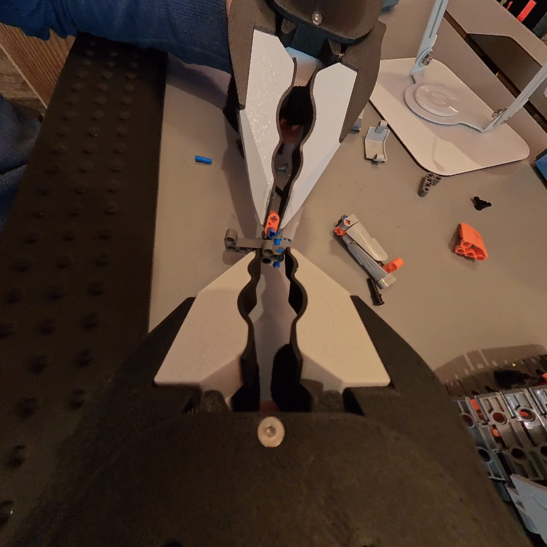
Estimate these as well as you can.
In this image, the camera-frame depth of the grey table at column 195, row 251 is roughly 19.2 cm.
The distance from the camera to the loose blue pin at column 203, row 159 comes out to 22.8 cm.
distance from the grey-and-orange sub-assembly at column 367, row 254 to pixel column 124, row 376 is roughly 17.8 cm
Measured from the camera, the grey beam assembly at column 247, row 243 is 15.4 cm away.
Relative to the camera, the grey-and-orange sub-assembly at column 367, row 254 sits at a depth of 18.9 cm.
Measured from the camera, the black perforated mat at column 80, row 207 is 17.5 cm away.
